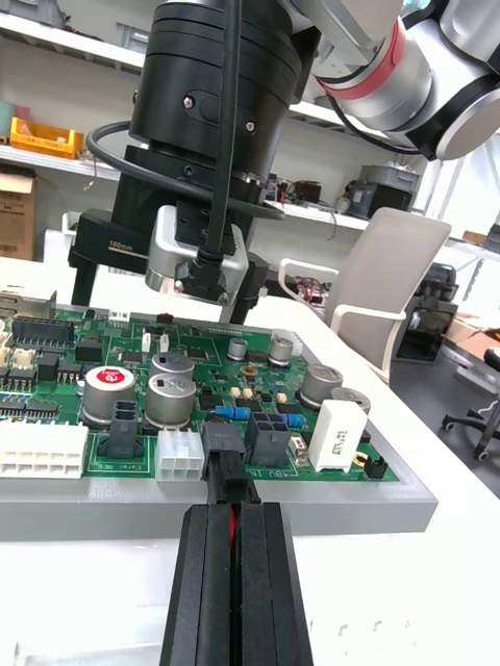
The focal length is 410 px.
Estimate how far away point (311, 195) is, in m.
2.93
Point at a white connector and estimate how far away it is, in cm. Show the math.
Position in the image: (20, 450)
Edge pixels: (42, 478), (44, 425)
Size in the image = sqrt((44 - 42)^2 + (478 - 425)^2) = 53 px
Real size ≈ 1.5 cm
Depth = focal length * real size / size in the image = 410 * 1.5 / 53 = 11.6 cm
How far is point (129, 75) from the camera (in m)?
2.35
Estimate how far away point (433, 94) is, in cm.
34.6
